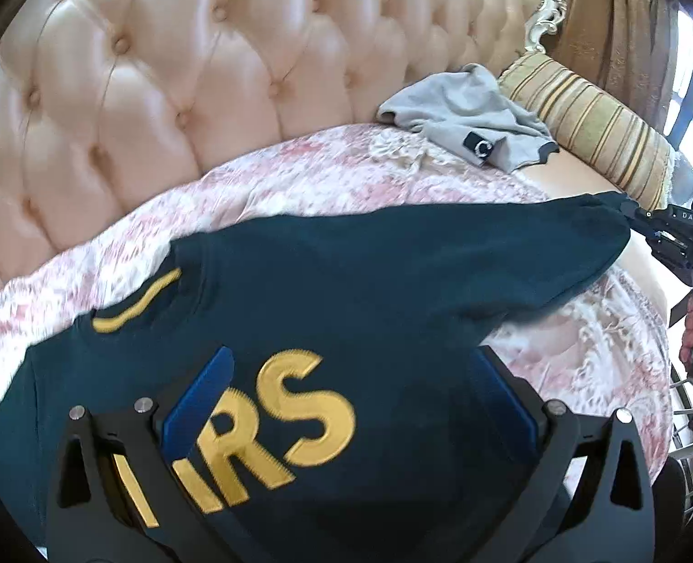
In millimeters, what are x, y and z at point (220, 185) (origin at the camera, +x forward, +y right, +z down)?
(278, -141, -105)

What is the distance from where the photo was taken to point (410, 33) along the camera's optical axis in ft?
1.132

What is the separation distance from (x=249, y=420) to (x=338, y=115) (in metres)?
0.441

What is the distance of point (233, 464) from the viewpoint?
0.112 meters

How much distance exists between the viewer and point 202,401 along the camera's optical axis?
0.264 ft

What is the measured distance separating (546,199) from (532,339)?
236 mm

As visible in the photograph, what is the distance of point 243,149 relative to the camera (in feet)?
1.131

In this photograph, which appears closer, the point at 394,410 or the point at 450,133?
the point at 394,410

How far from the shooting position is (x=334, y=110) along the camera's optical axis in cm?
39.0

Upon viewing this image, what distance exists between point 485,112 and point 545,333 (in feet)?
1.510

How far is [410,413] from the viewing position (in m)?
0.128

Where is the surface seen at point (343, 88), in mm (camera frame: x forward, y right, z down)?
(371, -6, -306)

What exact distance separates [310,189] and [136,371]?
0.214m

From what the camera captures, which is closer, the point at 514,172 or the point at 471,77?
the point at 514,172

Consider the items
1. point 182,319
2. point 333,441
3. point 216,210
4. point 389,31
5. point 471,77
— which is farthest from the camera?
point 471,77

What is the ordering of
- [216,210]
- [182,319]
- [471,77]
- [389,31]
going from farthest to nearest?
[471,77] → [389,31] → [216,210] → [182,319]

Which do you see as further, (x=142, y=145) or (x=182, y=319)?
(x=142, y=145)

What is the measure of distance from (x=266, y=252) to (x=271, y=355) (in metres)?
0.071

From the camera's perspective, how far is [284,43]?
0.871 ft

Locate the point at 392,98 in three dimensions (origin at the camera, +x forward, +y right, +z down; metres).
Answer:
(0.413, 0.080, -0.321)

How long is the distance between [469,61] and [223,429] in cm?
76.2

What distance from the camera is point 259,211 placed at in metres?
0.235

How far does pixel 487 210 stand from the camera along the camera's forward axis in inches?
8.92
